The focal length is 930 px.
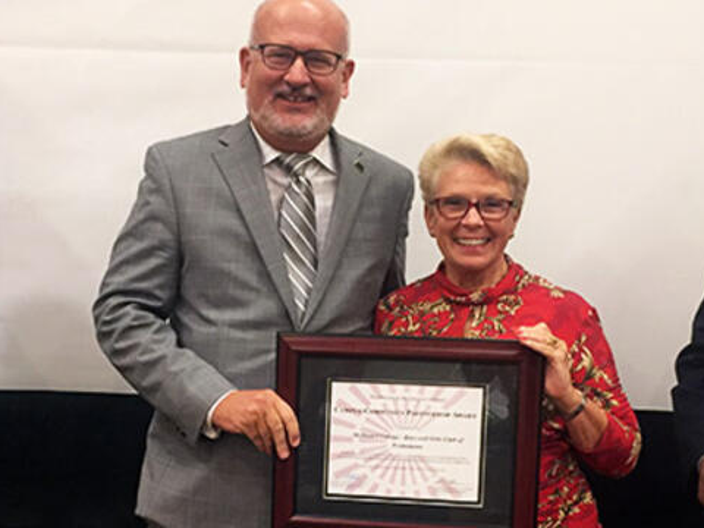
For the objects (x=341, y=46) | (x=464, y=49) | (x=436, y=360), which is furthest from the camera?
(x=464, y=49)

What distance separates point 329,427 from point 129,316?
1.41 feet

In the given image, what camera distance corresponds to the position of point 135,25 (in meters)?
2.34

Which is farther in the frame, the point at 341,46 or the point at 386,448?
the point at 341,46

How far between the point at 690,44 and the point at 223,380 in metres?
1.43

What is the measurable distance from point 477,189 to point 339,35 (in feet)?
1.26

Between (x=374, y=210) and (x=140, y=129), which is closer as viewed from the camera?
(x=374, y=210)

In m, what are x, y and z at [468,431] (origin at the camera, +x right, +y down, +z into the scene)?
(0.18, 0.26, 1.44)

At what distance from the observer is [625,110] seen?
227 cm

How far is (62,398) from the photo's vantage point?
2.45 metres

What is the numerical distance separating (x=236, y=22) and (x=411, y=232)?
0.68 m

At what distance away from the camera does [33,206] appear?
94.9 inches

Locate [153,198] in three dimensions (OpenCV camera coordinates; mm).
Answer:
(-357, -117, 1679)

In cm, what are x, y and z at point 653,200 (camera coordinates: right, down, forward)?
(74, -16, 229)

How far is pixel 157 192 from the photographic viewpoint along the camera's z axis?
1.68 meters

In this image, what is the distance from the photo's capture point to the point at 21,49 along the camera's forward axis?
93.0 inches

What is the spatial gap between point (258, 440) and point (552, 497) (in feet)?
1.73

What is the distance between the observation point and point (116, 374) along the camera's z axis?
8.02 feet

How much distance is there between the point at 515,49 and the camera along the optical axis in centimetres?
228

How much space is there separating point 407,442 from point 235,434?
373 mm

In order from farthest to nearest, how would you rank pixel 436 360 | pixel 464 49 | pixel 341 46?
pixel 464 49 → pixel 341 46 → pixel 436 360

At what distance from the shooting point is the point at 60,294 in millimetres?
2440

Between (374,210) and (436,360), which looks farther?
(374,210)
